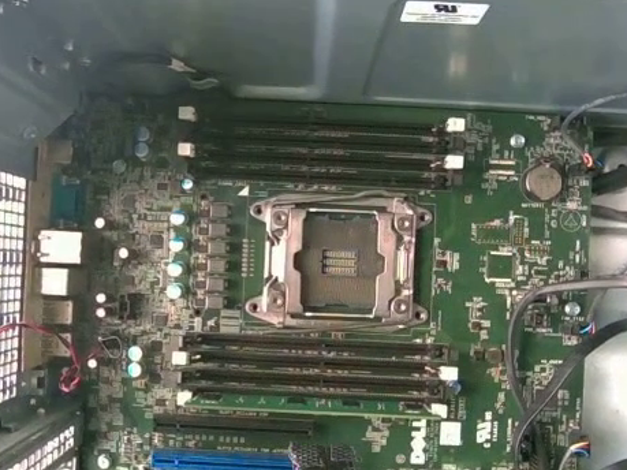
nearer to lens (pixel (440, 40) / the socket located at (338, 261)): Pixel (440, 40)
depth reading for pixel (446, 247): 12.3 inches
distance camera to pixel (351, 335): 12.1 inches
